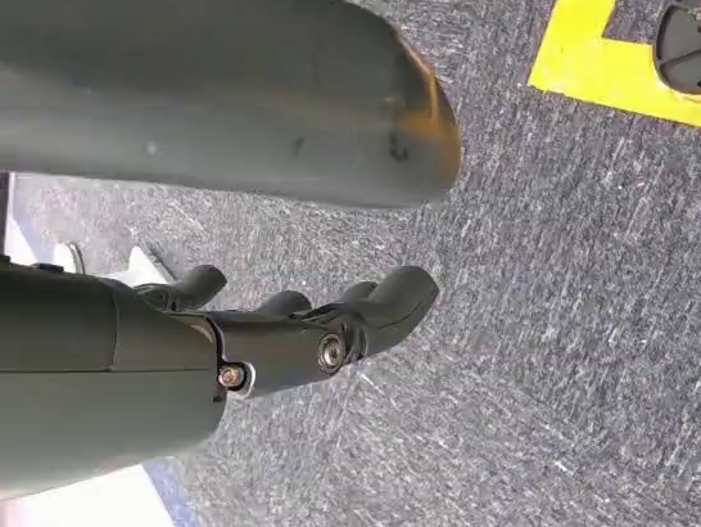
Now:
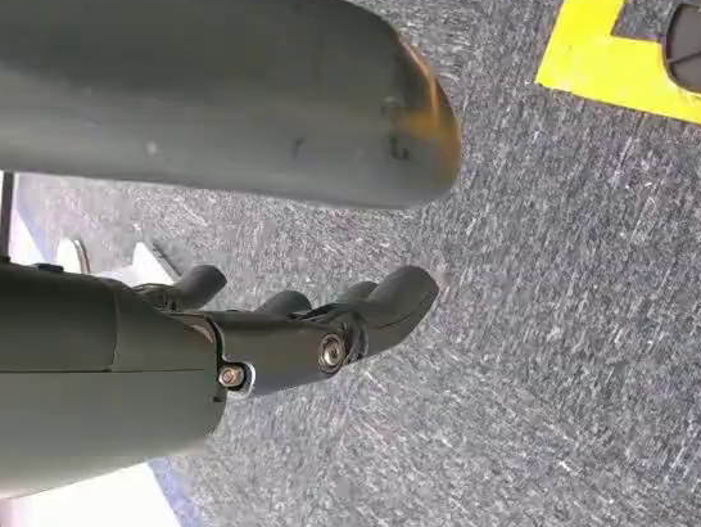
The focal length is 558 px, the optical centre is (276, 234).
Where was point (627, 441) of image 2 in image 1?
[622, 440]
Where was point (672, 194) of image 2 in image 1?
[664, 194]
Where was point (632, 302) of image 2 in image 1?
[626, 302]
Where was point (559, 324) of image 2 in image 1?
[553, 324]
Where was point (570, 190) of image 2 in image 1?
[564, 191]
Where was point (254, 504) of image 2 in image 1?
[251, 508]
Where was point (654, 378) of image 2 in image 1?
[648, 377]
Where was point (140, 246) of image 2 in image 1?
[136, 250]
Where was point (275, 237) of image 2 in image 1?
[271, 240]
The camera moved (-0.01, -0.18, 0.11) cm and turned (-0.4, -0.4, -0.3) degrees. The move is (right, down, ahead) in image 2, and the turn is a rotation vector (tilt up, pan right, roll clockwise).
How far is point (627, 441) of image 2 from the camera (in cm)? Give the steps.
In image 1: (622, 440)
Lens distortion: small
Without the rotation = (622, 440) rotated by (0.4, 0.4, 0.3) degrees = (625, 438)
Shift in y = 438 - 441 = -3 px, too small to triangulate
Depth ≈ 42.8 cm
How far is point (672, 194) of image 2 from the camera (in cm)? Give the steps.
In image 1: (664, 194)
Lens distortion: small
Without the rotation = (664, 194) rotated by (0.4, 0.4, 0.3) degrees = (670, 192)
Shift in x = 670 - 672 = -2 px, too small to triangulate
Depth ≈ 40.3 cm
